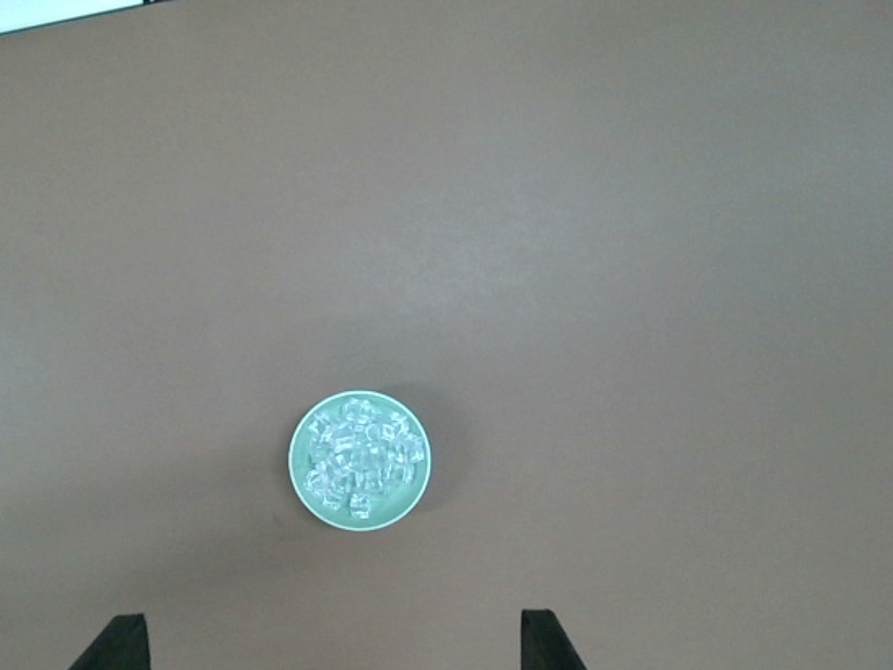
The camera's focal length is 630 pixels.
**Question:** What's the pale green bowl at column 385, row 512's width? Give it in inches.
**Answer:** Around 5.3 in, I'd say.

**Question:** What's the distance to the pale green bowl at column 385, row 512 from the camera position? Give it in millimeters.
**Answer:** Approximately 611 mm.

